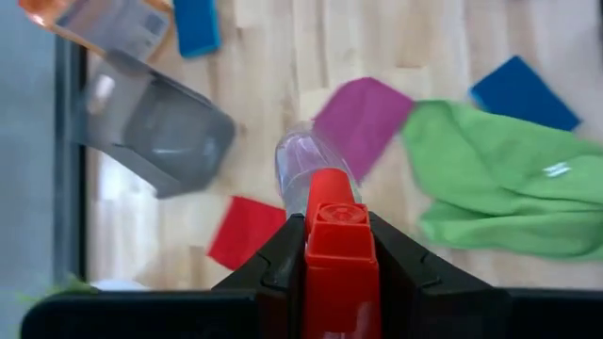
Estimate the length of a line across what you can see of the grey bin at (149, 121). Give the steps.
Physical size ≈ 21.4 cm
Opposite edges: (88, 85), (217, 171)
Size in pixels = sqrt((217 - 88)^2 + (171 - 85)^2) = 155 px
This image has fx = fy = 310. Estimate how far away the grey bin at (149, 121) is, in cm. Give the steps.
Distance = focal length * physical size / size in pixels = 310 * 21.4 / 155 = 42.8 cm
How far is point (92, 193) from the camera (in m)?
0.49
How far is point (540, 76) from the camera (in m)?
0.35
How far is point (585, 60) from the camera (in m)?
0.35
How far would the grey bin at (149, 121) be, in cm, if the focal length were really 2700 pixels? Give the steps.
Distance = focal length * physical size / size in pixels = 2700 * 21.4 / 155 = 372.8 cm
